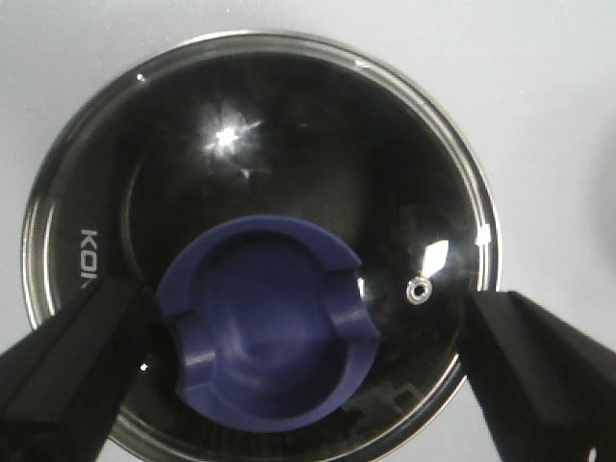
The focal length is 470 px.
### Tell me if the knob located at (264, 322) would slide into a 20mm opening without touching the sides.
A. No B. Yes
A. No

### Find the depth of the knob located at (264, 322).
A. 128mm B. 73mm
A. 128mm

